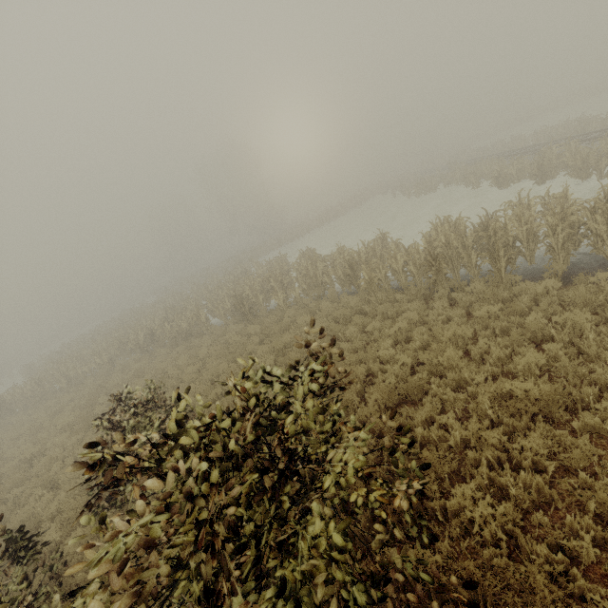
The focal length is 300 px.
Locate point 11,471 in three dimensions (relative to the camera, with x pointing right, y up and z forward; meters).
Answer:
(-10.86, -6.23, 11.30)

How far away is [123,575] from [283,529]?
1491mm

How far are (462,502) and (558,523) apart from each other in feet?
3.50

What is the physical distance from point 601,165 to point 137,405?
20.3 meters

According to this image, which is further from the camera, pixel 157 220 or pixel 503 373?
pixel 157 220

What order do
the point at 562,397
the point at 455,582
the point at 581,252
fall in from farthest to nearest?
the point at 581,252
the point at 562,397
the point at 455,582

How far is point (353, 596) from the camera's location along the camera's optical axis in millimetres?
2246

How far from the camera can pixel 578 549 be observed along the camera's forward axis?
3.43 m

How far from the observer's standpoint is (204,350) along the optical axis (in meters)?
14.6

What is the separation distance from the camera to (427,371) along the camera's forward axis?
23.6 ft

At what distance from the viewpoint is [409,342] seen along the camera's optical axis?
8828 millimetres

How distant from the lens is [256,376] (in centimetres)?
395

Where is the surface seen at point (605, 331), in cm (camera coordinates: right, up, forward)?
(582, -52, 586)

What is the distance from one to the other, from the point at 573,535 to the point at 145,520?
15.6 feet

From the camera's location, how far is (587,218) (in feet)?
28.2

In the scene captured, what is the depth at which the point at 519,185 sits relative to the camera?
64.6 feet

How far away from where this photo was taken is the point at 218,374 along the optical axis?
12.1 metres

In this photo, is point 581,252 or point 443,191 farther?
point 443,191

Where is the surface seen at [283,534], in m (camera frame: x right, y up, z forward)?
(-0.19, -2.12, 2.80)

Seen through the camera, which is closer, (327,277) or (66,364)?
(327,277)

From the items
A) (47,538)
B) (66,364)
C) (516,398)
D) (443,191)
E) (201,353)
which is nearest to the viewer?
(516,398)
